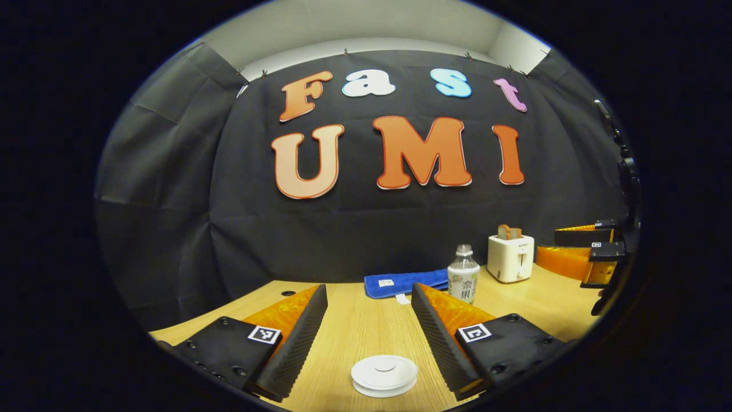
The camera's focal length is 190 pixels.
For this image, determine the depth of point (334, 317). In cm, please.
41.4 centimeters.
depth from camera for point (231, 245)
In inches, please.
24.7 inches.
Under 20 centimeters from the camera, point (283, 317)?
Yes.
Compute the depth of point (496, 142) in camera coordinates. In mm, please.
578 millimeters.
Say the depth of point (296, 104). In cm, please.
69.8 centimeters.
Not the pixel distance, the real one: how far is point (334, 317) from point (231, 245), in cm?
56.7 centimeters.
